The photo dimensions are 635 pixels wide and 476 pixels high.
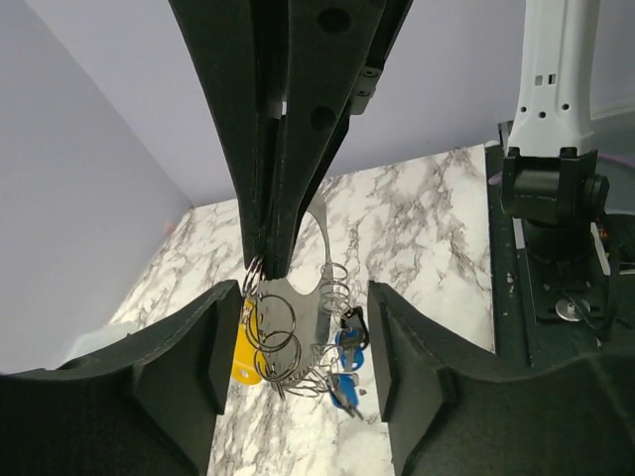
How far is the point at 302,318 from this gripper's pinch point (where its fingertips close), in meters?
0.044

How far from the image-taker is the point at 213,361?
118 millimetres

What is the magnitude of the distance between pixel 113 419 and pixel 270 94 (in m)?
0.094

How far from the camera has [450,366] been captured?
7.0cm

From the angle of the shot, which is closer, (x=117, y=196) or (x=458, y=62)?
(x=458, y=62)

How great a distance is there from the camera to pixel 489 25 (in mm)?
572

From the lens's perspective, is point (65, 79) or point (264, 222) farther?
point (65, 79)

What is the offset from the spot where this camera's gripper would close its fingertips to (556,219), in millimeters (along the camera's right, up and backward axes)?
(232, 41, -220)

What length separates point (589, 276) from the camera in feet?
1.352

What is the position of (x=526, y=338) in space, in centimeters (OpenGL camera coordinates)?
(21.9, -10.2, -41.1)

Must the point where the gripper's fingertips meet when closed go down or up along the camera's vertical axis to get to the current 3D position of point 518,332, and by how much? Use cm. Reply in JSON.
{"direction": "down", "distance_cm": 7.9}

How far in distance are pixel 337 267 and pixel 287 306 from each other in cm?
42.3

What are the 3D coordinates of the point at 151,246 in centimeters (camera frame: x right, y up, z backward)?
(-39.0, -0.8, -89.2)

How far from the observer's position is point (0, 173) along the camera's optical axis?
64.1cm

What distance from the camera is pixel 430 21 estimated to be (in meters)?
0.585

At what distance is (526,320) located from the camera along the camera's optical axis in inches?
16.45

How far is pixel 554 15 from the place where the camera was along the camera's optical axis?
31.7cm

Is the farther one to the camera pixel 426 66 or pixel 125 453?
pixel 426 66

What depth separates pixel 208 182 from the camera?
0.944m

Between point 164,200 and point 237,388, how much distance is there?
58.2 cm

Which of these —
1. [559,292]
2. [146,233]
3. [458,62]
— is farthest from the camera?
[146,233]

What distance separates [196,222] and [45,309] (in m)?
0.351

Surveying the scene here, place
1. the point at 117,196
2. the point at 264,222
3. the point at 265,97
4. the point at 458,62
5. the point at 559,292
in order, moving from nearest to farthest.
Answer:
the point at 265,97 → the point at 264,222 → the point at 559,292 → the point at 458,62 → the point at 117,196

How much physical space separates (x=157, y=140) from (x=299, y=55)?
88.4cm

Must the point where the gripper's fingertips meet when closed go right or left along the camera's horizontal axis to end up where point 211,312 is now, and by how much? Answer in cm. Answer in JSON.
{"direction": "left", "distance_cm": 2.6}

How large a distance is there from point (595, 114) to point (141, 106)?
33.44 inches

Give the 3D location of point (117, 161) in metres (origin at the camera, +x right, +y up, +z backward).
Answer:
(-0.440, 0.177, -0.835)
